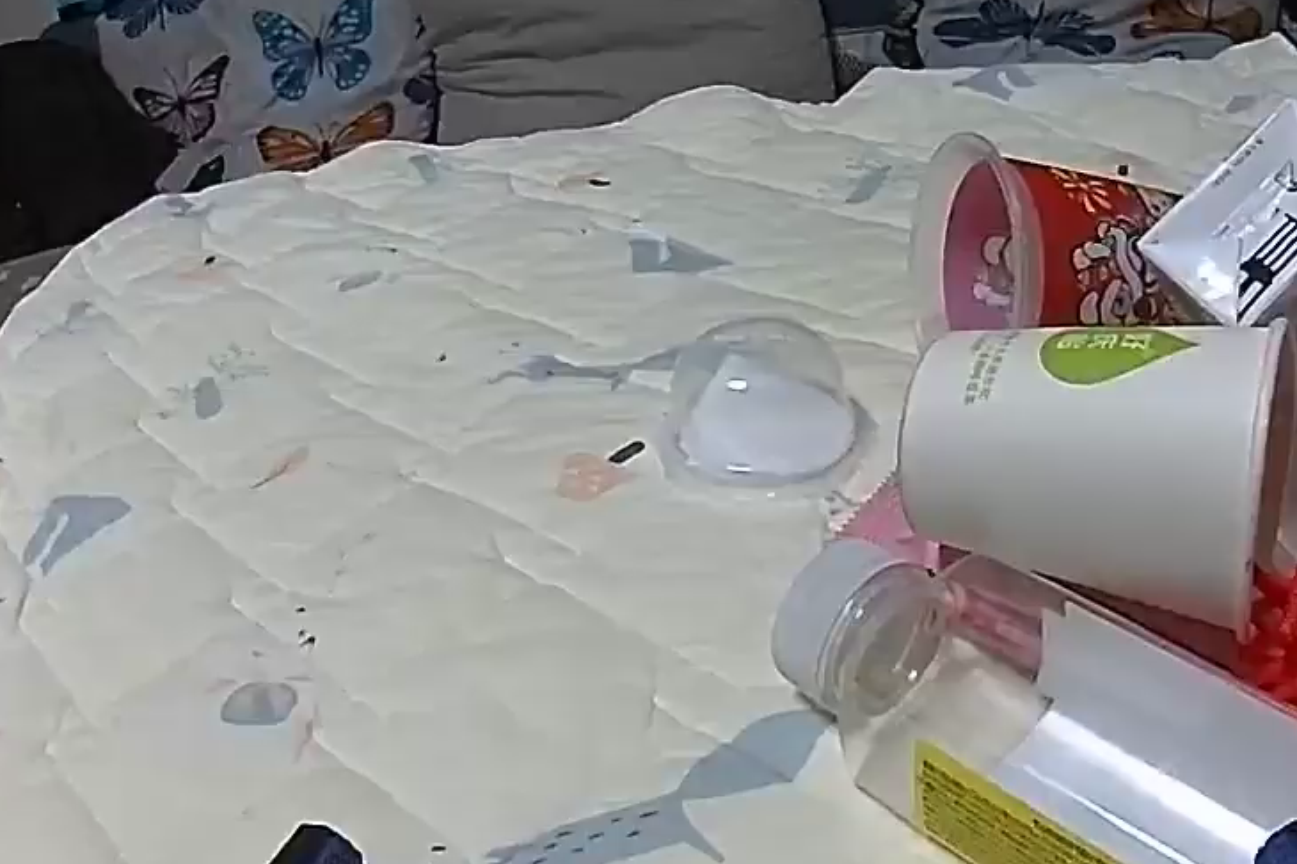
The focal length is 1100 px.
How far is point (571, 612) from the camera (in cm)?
30.6
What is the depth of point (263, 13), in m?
1.42
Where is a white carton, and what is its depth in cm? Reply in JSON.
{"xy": [1292, 228], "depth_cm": 25.6}
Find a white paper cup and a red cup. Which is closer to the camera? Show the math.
White paper cup: pixel (1114, 461), depth ~ 22.0 cm
Red cup: pixel (1065, 244), depth ~ 32.5 cm
Comparison: 22.0 < 32.5
Answer: white paper cup
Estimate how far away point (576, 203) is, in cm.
53.5
